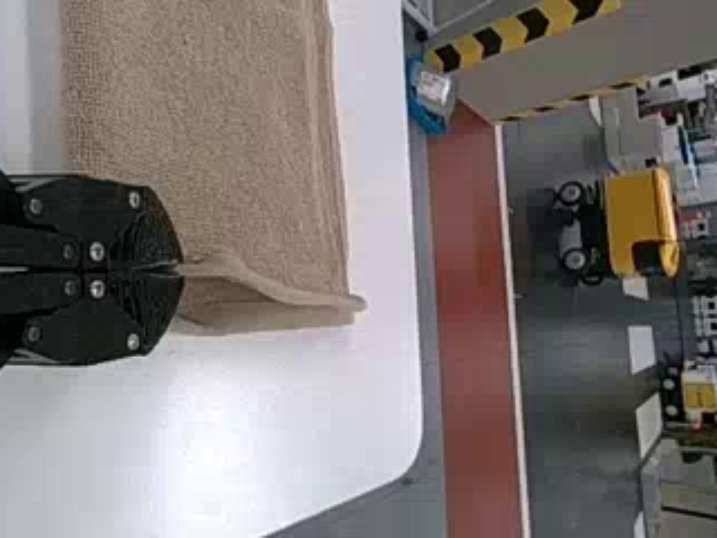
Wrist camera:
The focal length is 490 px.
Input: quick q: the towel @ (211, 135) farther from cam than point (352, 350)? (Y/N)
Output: N.
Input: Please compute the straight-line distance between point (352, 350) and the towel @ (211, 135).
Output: About 6.5 inches.
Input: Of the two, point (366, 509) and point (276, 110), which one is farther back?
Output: Point (366, 509).
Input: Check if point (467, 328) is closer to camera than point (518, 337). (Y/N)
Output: Y.
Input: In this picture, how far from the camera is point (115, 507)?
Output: About 7.8 inches.
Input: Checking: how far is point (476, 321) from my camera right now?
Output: About 95.9 inches.
